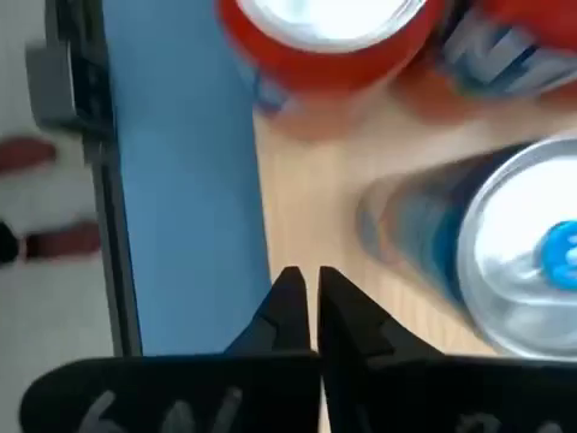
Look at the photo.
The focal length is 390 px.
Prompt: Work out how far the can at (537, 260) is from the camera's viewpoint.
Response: 8.1 centimeters

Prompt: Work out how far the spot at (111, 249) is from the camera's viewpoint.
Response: 26.1 centimeters

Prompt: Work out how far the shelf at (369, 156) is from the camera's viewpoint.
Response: 20.9 centimeters

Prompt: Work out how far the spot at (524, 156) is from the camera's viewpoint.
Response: 7.9 centimeters

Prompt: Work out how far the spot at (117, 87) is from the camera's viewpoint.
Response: 25.7 centimeters

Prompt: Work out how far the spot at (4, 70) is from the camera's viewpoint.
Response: 102.1 centimeters

